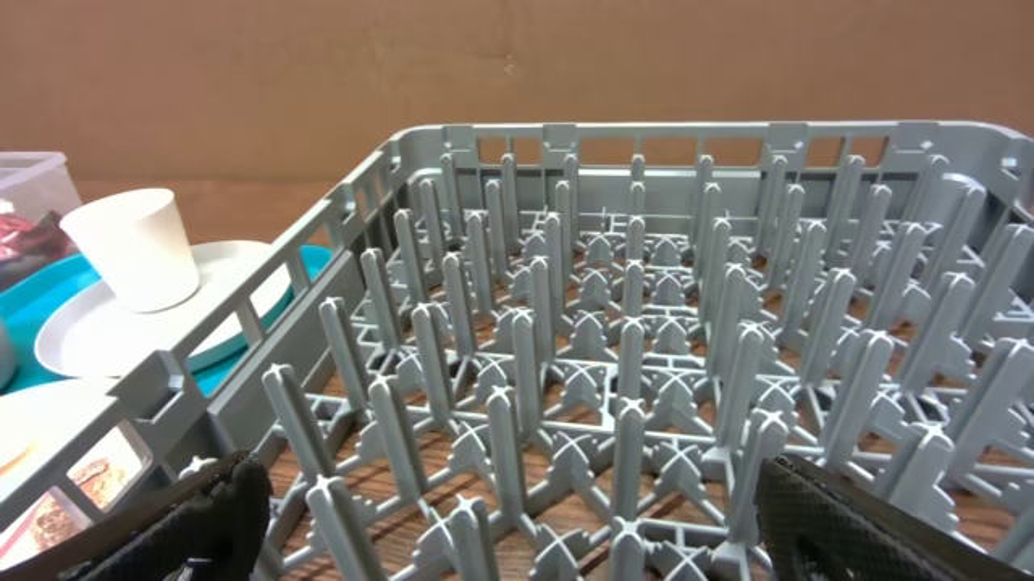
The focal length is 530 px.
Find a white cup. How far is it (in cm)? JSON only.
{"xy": [123, 228], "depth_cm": 38.8}
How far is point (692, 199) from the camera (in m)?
0.468
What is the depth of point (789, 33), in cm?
48.8
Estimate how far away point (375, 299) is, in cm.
33.3
